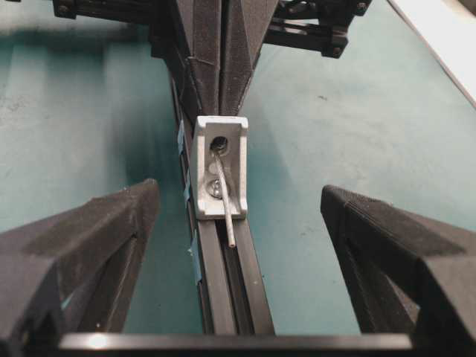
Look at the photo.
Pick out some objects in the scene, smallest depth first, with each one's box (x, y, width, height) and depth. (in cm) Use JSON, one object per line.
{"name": "black aluminum extrusion rail", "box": [171, 80, 103, 255], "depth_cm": 15.9}
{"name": "silver metal corner bracket", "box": [190, 116, 58, 104], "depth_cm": 17.7}
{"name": "blue tape piece", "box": [190, 230, 12, 55], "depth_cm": 17.8}
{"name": "silver screw", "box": [208, 179, 14, 20], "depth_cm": 18.0}
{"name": "metal wire cable", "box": [213, 150, 23, 98], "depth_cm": 18.5}
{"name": "blue tape piece", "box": [177, 119, 7, 36], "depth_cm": 21.2}

